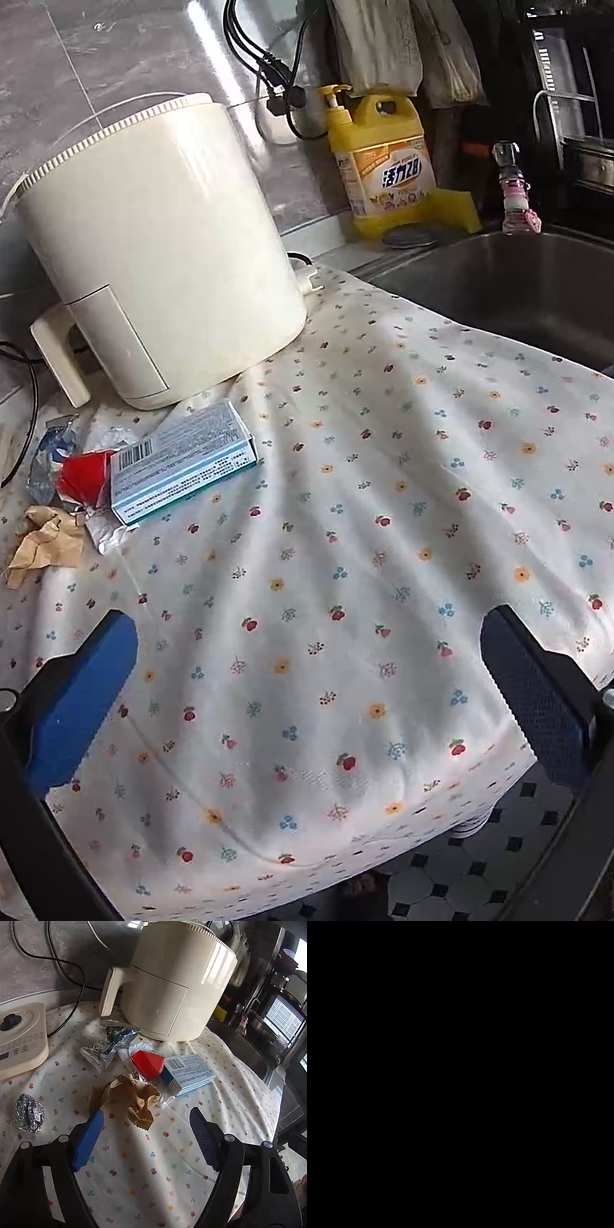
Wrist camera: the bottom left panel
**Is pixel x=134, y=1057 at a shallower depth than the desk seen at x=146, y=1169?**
no

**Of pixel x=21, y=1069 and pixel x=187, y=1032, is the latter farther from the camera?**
yes

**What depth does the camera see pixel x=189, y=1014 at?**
It's about 0.269 metres away.

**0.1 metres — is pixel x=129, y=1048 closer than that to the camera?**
no

